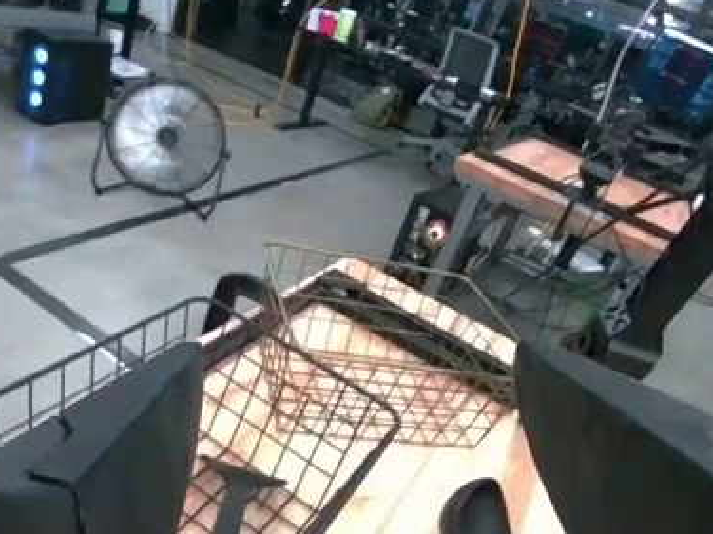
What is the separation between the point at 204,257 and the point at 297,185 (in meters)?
1.274

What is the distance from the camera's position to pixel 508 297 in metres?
2.994

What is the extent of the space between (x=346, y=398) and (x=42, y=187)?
2526 millimetres

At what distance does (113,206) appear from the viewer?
279.0 cm

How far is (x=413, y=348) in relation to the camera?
33.84 inches

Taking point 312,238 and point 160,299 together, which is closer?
point 160,299

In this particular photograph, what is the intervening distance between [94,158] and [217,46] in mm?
2665

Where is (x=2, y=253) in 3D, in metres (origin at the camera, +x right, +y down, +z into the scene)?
(-1.313, -0.049, 2.182)

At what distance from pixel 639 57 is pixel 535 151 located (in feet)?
4.157

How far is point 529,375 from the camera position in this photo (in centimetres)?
10.4

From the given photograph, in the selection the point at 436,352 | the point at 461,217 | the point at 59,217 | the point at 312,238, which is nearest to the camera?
the point at 436,352

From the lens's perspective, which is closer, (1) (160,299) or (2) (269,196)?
(1) (160,299)

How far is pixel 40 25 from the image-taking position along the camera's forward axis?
10.912ft

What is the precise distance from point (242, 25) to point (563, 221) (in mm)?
4155

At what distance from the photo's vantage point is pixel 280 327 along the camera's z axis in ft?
2.597

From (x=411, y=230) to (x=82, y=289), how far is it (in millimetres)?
1447

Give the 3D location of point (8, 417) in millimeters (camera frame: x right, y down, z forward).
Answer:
(-893, 386, 1509)

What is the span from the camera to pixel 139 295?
7.412 feet

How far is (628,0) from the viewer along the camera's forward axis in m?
4.524

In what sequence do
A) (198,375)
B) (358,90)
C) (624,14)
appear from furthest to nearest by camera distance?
(358,90) > (624,14) > (198,375)

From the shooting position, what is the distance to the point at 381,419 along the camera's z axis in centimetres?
70.2

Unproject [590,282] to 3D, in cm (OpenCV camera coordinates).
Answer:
(127.0, 8.3, 346.0)

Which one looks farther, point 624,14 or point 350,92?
point 350,92
